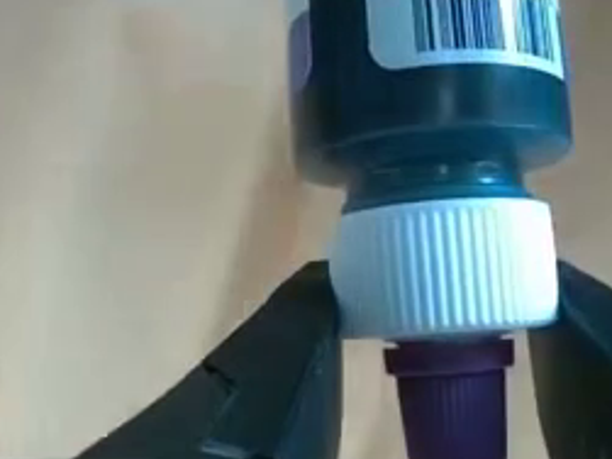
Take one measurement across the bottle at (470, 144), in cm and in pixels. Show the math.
Physical span ≈ 3.0 cm
Endpoints: (295, 152), (568, 141)
Apparent span = sqrt((568 - 295)^2 + (152 - 141)^2) = 273 px
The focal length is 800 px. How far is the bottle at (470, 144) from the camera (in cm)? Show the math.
Distance from the camera = focal length * physical span / apparent span = 800 * 3.0 / 273 = 8.8 cm
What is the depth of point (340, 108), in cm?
8.4
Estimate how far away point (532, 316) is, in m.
0.084
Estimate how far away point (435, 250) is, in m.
0.082
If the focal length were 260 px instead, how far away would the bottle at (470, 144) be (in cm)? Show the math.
Distance from the camera = focal length * physical span / apparent span = 260 * 3.0 / 273 = 2.9 cm
